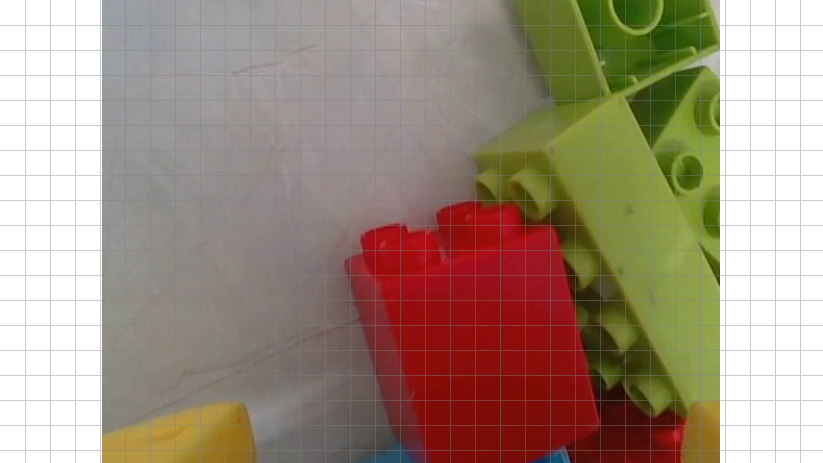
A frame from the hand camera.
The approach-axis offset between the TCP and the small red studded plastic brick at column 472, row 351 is 10 millimetres.
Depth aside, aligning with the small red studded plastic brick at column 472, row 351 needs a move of 1 millimetre right and 8 millimetres up.
